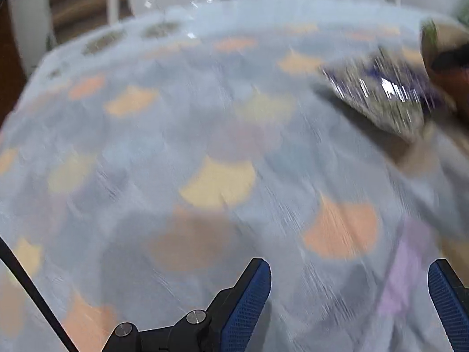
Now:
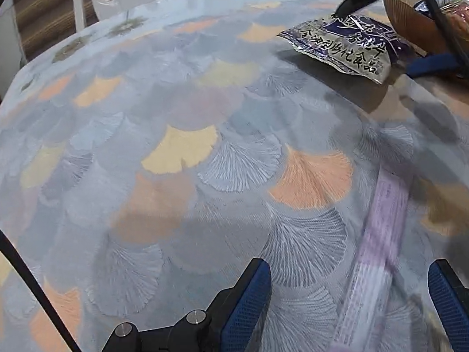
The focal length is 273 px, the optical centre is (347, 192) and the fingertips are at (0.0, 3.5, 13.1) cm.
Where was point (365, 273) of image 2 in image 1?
[382, 321]
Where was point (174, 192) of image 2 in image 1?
[211, 226]
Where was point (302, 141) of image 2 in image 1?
[336, 191]
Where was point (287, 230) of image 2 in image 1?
[316, 276]
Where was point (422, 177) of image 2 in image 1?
[441, 233]
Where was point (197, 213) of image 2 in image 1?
[233, 250]
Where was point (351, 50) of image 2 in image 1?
[387, 101]
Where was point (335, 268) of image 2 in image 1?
[356, 314]
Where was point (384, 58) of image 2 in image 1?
[418, 113]
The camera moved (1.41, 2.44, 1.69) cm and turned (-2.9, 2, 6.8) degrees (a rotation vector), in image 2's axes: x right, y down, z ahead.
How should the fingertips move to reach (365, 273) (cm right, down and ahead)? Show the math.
Same point in image 1: (382, 321)
Lens distortion: too large to triangulate
Depth by eye ~ 13.8 cm
Right of the camera = (x - centre x) * depth / focal length = (365 - 347) * 13.8 / 273 = 0.9 cm
Down from the camera = (y - centre y) * depth / focal length = (273 - 192) * 13.8 / 273 = 4.1 cm
From the fingertips = (right, down, depth) - fingertips = (0.9, 4.1, 13.8) - (0.0, 3.5, 13.1) = (0.9, 0.6, 0.7) cm
Is that point where the fingertips would close? maybe
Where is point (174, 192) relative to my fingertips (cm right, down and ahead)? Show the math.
Same point in image 1: (211, 226)
Lens distortion: too large to triangulate
Depth by eye ~ 13.6 cm
Right of the camera ~ -10.1 cm
Down from the camera ~ 0.0 cm
From the fingertips = (right, down, depth) - fingertips = (-10.1, 0.0, 13.6) - (0.0, 3.5, 13.1) = (-10.1, -3.5, 0.5) cm
Is that point where the fingertips would close? no
